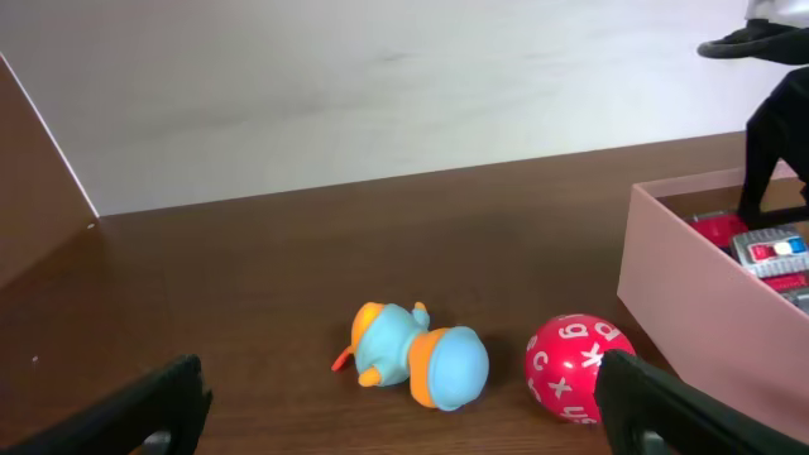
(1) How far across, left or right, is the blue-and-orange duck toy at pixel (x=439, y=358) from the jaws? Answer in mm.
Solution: Right: 20 millimetres
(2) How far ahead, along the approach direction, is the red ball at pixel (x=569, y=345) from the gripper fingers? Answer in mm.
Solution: 113 millimetres
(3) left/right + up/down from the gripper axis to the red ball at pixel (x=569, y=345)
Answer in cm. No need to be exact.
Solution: Right: 9 centimetres / down: 9 centimetres
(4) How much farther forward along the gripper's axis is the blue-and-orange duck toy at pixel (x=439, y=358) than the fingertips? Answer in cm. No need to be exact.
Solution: 12 centimetres
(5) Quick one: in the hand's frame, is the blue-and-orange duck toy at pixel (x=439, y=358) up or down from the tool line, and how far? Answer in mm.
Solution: Down: 111 millimetres
